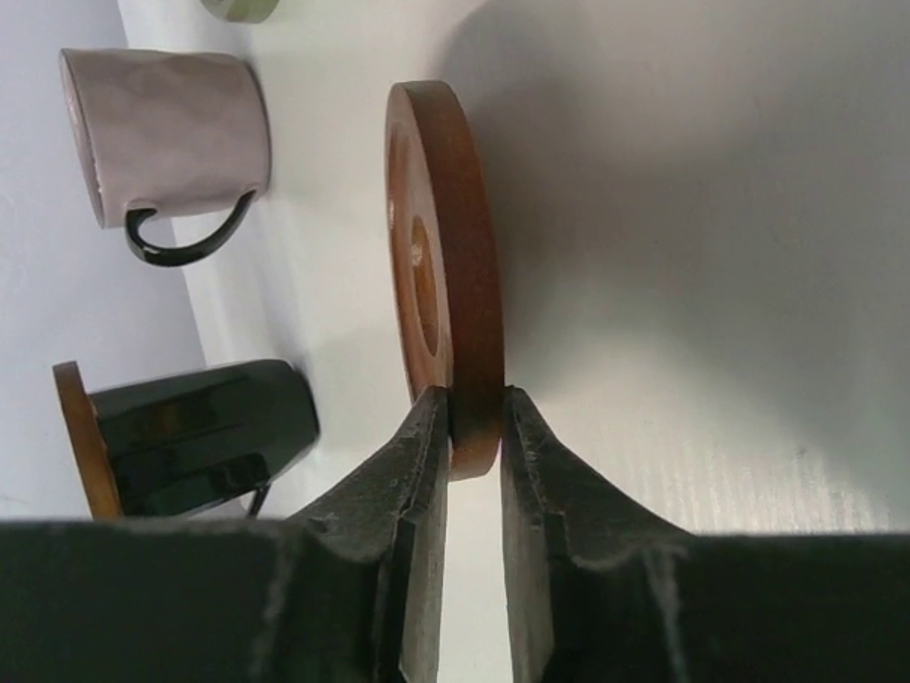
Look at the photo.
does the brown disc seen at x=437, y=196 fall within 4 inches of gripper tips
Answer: Yes.
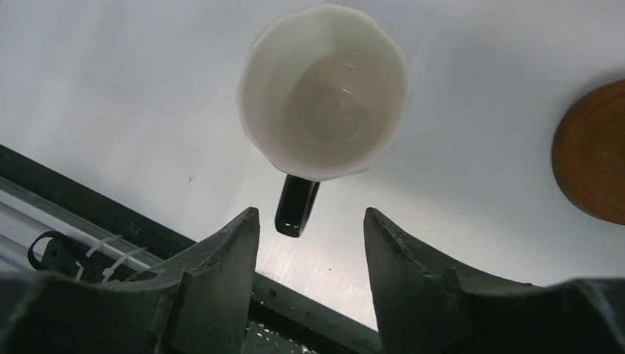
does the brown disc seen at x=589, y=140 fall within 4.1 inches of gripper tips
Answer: No.
